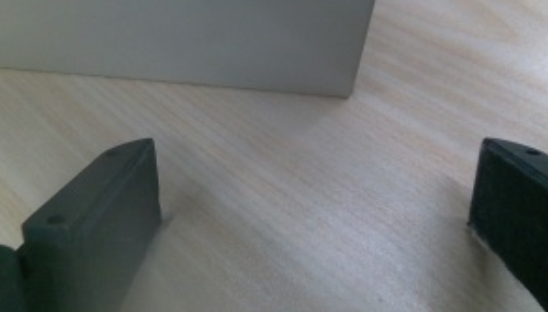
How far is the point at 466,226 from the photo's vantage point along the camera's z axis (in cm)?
10.7

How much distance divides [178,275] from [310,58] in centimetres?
6.8

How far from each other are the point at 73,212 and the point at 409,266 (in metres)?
0.078

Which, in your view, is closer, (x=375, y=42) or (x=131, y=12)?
(x=131, y=12)

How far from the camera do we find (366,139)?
0.119 metres

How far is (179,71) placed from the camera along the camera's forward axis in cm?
12.5

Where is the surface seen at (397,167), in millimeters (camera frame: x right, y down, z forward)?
(35, 3, 115)

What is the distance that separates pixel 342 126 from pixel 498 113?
0.048 m

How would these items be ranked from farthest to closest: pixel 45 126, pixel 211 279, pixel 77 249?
1. pixel 45 126
2. pixel 211 279
3. pixel 77 249

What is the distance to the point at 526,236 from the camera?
0.076 metres

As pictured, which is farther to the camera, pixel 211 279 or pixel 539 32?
pixel 539 32

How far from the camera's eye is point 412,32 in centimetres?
13.7

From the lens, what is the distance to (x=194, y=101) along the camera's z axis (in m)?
0.126

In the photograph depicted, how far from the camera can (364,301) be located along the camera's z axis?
0.099 metres

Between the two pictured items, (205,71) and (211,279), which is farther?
(205,71)

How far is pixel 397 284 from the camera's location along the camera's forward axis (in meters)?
0.101

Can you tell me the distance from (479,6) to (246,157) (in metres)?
0.101

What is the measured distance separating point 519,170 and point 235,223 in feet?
0.220

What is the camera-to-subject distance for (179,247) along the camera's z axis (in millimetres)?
106

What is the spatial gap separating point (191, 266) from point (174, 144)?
3.6cm

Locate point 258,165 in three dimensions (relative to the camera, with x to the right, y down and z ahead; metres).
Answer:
(-0.004, 0.003, 0.116)

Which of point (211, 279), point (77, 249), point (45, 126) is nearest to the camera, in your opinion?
point (77, 249)

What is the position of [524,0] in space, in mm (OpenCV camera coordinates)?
(91, -56, 142)
